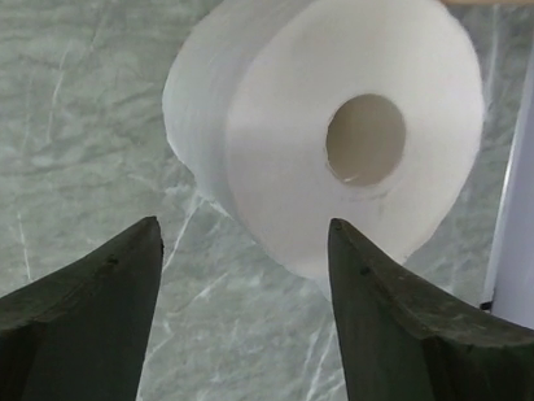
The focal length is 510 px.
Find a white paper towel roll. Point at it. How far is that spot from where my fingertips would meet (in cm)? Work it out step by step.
Where the fingertips would meet: at (243, 232), depth ~ 14.9 cm
White paper towel roll: at (322, 100), depth ~ 17.5 cm
Ahead = object depth - fingertip depth = 17.5 - 14.9 = 2.6 cm
Right of the fingertips ~ 2.6 cm
Down from the fingertips ~ -4.2 cm
Straight-line distance = sqrt(ahead**2 + right**2 + down**2) = sqrt(2.6**2 + 2.6**2 + (-4.2)**2) = 5.6 cm
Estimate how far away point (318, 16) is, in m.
0.166
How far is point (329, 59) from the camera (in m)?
0.171
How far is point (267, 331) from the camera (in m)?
0.323
